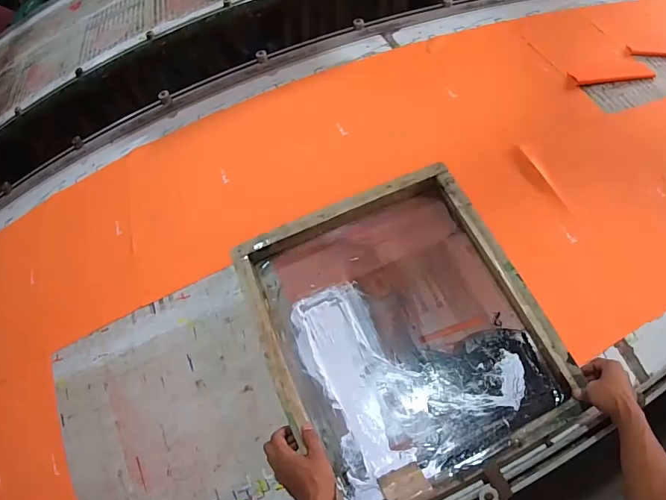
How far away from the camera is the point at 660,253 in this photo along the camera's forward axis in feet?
2.566

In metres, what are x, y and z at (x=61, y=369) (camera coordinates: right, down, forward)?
(-0.594, 0.241, 0.833)

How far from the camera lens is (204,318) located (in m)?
0.855

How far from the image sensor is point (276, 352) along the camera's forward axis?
0.753 metres

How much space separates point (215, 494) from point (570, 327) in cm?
70.3

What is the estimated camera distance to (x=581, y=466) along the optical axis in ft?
4.868

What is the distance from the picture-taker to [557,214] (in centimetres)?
86.3

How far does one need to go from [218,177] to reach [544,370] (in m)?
0.796

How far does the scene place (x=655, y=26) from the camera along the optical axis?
1139 mm

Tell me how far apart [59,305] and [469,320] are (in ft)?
3.039

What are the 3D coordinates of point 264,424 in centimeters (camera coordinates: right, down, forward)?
(-12.4, 29.1, 73.3)

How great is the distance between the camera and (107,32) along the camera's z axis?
157.9 cm

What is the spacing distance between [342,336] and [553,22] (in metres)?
1.141

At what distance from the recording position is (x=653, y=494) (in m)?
0.349

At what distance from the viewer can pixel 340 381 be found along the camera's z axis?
0.749 meters

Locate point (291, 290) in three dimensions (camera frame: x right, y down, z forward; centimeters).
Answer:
(-8.0, 7.5, 85.9)
